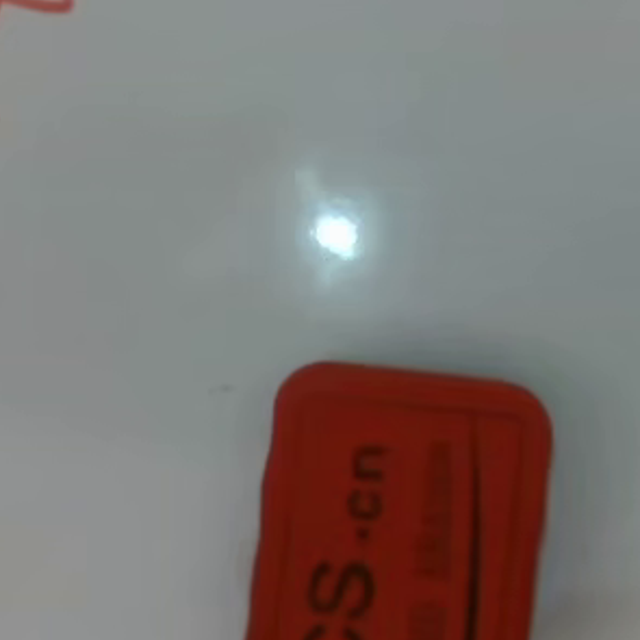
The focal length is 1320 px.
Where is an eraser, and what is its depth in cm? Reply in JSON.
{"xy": [400, 610], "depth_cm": 26.0}
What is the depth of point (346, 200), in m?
0.286
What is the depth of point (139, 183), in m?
0.286
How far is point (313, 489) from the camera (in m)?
0.262
